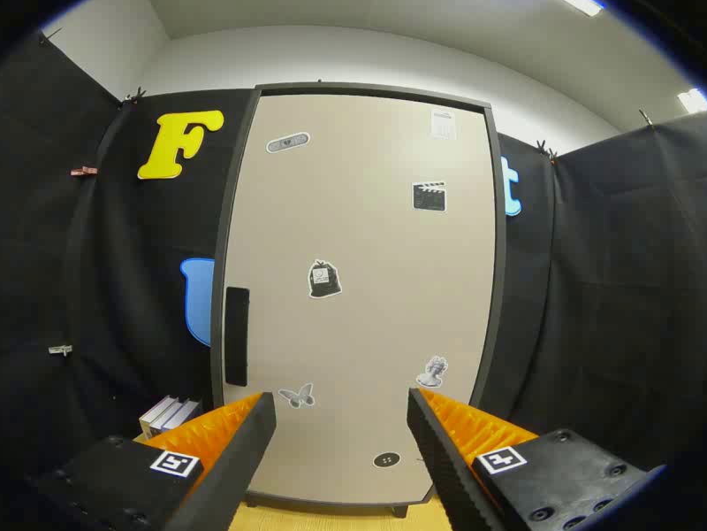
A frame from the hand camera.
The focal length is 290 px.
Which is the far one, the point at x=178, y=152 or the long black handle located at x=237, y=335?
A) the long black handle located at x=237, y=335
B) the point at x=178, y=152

B) the point at x=178, y=152

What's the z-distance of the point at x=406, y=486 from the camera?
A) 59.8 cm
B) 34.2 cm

B) 34.2 cm

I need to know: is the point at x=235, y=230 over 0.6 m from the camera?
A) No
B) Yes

A) No

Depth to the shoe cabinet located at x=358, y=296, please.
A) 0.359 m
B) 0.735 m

A) 0.359 m

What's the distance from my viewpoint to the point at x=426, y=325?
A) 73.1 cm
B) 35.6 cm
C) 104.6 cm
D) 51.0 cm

B) 35.6 cm

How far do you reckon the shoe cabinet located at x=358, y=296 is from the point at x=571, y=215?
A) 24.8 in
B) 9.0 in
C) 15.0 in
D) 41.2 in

D) 41.2 in

